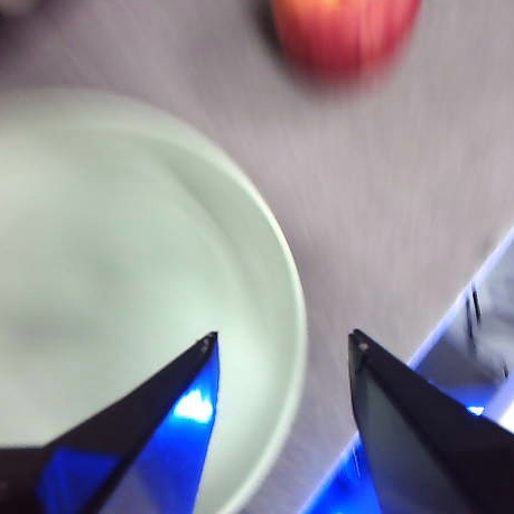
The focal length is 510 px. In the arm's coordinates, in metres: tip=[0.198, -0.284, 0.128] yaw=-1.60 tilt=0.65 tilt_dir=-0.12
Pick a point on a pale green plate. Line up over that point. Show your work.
Pale green plate: at (93, 236)
Spot straight below the gripper: (270, 369)
Error right in the image ≈ -0.086 m
Error up in the image ≈ 0.064 m
Image right, in the arm's axes = (cos(yaw), sin(yaw)) = (cos(-1.60), sin(-1.60)) = (-0.029, -1.000)
Image up, in the arm's axes = (-sin(yaw), cos(yaw)) = (1.000, -0.029)
Move = error right * image right + error up * image up = -0.086 * (-0.029, -1.000) + 0.064 * (1.000, -0.029) = (0.066, 0.084) m
Goal = tip + move = (0.198, -0.284) + (0.066, 0.084) = (0.264, -0.200) m
Length of the move = sqrt(0.066^2 + 0.084^2) = 0.107 m
Lined up before moving (within 0.02 m)? 0.107 >= 0.02, so no
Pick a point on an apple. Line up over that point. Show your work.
Apple: at (342, 26)
Spot straight below the gripper: (270, 369)
Error right in the image ≈ 0.030 m
Error up in the image ≈ 0.146 m
Image right, in the arm's axes = (cos(yaw), sin(yaw)) = (cos(-1.60), sin(-1.60)) = (-0.029, -1.000)
Image up, in the arm's axes = (-sin(yaw), cos(yaw)) = (1.000, -0.029)
Move = error right * image right + error up * image up = 0.030 * (-0.029, -1.000) + 0.146 * (1.000, -0.029) = (0.145, -0.034) m
Goal = tip + move = (0.198, -0.284) + (0.145, -0.034) = (0.343, -0.318) m
Length of the move = sqrt(0.145^2 + (-0.034)^2) = 0.149 m
Lined up before moving (within 0.02 m)? 0.149 >= 0.02, so no
